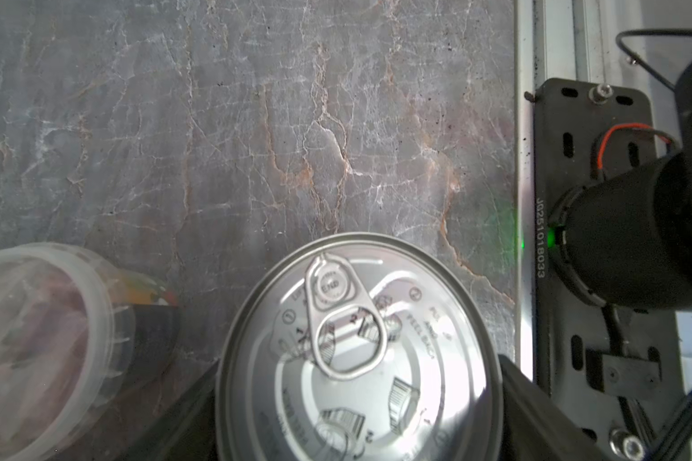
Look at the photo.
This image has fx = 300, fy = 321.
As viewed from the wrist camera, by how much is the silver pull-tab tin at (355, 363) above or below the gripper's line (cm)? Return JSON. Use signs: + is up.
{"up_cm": 2.1}
